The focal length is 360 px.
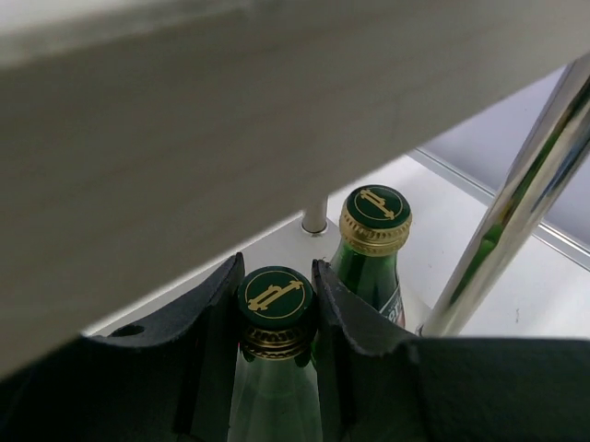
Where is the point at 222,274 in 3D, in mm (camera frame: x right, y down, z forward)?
(-24, 18, 123)

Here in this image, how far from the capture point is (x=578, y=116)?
139mm

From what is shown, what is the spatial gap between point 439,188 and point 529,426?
52.2cm

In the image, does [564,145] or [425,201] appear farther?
[425,201]

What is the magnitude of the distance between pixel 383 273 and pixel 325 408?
0.13m

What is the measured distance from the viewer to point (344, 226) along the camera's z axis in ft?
0.47

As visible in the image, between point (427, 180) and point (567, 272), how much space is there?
0.20 meters

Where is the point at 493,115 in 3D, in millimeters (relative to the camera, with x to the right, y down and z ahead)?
(283, -153, 506)

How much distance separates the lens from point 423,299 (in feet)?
1.29

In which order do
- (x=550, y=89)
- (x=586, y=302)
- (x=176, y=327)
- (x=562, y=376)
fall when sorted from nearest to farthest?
(x=562, y=376)
(x=176, y=327)
(x=586, y=302)
(x=550, y=89)

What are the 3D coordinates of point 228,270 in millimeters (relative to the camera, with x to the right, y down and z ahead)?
(-24, 17, 130)

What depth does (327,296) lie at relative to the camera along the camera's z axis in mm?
110

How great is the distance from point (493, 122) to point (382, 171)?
0.17 metres

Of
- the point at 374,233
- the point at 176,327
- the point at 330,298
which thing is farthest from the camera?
the point at 374,233

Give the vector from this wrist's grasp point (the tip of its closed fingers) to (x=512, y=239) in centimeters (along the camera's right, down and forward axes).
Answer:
(11.9, -0.9, 3.5)

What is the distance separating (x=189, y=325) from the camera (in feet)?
0.26

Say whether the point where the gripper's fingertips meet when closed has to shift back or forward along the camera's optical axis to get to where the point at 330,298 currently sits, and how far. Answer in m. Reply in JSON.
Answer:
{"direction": "back", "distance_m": 0.043}

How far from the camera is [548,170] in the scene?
0.513 feet

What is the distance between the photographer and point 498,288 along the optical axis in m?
0.40

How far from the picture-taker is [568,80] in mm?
137

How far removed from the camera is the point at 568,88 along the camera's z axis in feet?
0.45

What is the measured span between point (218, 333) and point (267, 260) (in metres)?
0.27

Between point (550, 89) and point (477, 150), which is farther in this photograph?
point (477, 150)

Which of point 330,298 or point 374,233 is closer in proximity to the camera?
point 330,298

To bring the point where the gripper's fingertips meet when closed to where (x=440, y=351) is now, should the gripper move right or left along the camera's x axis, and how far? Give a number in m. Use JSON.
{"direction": "right", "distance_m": 0.019}

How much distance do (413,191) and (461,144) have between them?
13.7cm

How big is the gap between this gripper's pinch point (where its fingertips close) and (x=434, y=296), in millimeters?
300
